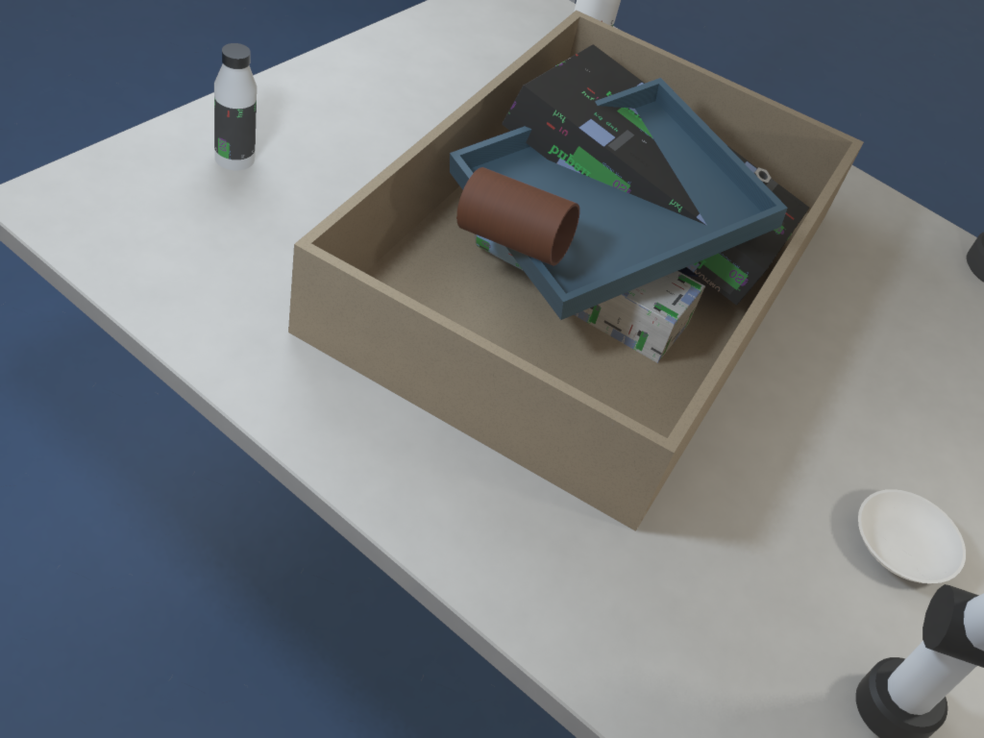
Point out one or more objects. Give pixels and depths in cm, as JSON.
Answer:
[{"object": "bottle", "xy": [234, 110], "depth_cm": 121.7}]

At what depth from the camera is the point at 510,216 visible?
3.575 feet

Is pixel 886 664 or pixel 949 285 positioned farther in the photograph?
pixel 949 285

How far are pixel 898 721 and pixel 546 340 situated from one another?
1.644 feet

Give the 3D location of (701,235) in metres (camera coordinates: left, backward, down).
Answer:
(-0.224, -1.180, -0.142)

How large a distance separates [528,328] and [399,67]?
49.2 cm

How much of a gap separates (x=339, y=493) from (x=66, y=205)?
469 millimetres

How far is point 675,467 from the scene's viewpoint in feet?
3.594

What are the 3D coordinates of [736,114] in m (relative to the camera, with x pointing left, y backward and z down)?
(-0.307, -1.390, -0.319)

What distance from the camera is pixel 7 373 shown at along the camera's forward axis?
1828 mm

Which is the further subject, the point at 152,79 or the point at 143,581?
the point at 152,79

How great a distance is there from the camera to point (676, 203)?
119.4 cm

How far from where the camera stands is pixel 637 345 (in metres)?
1.186

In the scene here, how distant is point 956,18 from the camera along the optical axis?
3363 mm

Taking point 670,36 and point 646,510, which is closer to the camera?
point 646,510

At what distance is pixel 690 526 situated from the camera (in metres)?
1.050

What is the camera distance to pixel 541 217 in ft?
3.544

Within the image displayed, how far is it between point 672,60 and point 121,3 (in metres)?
1.710
